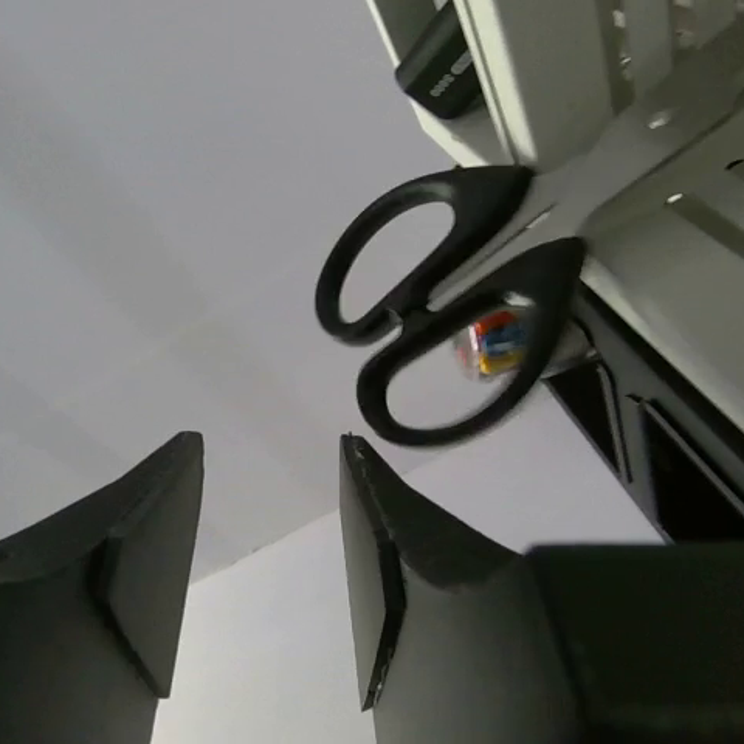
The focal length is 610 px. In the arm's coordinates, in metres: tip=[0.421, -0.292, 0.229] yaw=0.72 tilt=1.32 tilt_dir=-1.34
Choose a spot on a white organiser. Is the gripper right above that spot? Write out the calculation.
White organiser: at (706, 250)
Going straight down, the gripper lands at: (548, 305)
Offset right in the image ≈ -0.001 m
Offset up in the image ≈ 0.014 m
Image right, in the arm's axes = (cos(yaw), sin(yaw)) = (cos(0.72), sin(0.72)) = (0.752, 0.659)
Image up, in the arm's axes = (-sin(yaw), cos(yaw)) = (-0.659, 0.752)
Move = offset right × image right + offset up × image up = -0.001 × (0.752, 0.659) + 0.014 × (-0.659, 0.752) = (-0.010, 0.010) m
Goal = tip + move = (0.421, -0.292) + (-0.010, 0.010) = (0.411, -0.282) m
Distance to move = √((-0.010)² + 0.010²) = 0.014 m
Lined up (within 0.02 m)? 0.014 < 0.02, so yes
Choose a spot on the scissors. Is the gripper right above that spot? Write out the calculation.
Scissors: at (489, 200)
Going straight down, the gripper lands at: (548, 305)
Offset right in the image ≈ -0.025 m
Offset up in the image ≈ -0.013 m, after correcting for the viewing angle (in raw pixels, the point is above the landing spot)
Image right, in the arm's axes = (cos(yaw), sin(yaw)) = (cos(0.72), sin(0.72)) = (0.752, 0.659)
Image up, in the arm's axes = (-sin(yaw), cos(yaw)) = (-0.659, 0.752)
Move = offset right × image right + offset up × image up = -0.025 × (0.752, 0.659) + (-0.013) × (-0.659, 0.752) = (-0.010, -0.026) m
Goal = tip + move = (0.421, -0.292) + (-0.010, -0.026) = (0.411, -0.318) m
Distance to move = √((-0.010)² + (-0.026)²) = 0.028 m
Lined up (within 0.02 m)? 0.028 ≥ 0.02, so no
